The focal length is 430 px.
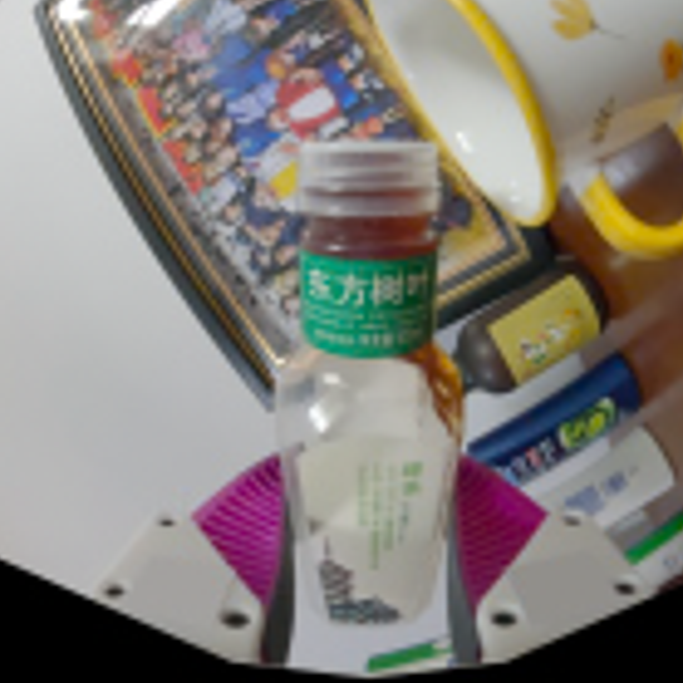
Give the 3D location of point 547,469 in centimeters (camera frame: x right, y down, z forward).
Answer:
(18.7, 12.4, 35.3)

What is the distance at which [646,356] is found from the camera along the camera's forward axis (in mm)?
276

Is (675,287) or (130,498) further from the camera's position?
(130,498)

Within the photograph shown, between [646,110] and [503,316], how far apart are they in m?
0.250

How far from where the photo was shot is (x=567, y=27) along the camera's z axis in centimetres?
6.7

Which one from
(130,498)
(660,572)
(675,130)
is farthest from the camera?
(130,498)

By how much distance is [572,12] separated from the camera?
0.215 ft

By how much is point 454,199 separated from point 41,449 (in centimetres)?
76.2

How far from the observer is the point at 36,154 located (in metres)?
0.421

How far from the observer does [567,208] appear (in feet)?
0.920

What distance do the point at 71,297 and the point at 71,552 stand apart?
64.7 cm

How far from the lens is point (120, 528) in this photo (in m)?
0.665

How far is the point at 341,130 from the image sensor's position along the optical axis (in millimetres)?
341

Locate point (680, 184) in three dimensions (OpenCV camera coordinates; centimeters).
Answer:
(15.1, -6.5, 13.6)

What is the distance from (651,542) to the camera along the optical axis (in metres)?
0.309

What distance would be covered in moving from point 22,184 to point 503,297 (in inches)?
24.50

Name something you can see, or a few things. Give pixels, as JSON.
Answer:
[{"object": "clear plastic water bottle", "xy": [375, 429]}]

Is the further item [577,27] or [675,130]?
[675,130]
